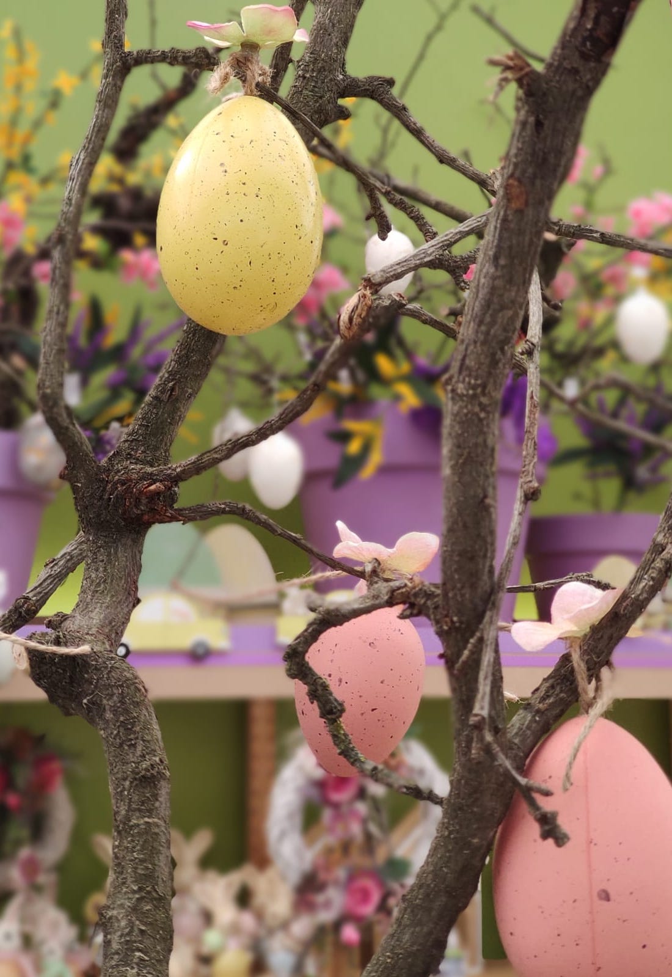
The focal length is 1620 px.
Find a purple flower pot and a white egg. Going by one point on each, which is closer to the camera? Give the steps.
Purple flower pot: pixel (394, 487), depth ≈ 141.6 cm
White egg: pixel (277, 470), depth ≈ 120.8 cm
Comparison: 120.8 < 141.6
Answer: white egg
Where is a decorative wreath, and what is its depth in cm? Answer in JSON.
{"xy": [304, 787], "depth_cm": 177.2}
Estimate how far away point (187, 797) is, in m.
1.818
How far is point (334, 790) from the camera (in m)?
1.782
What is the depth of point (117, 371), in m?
1.548
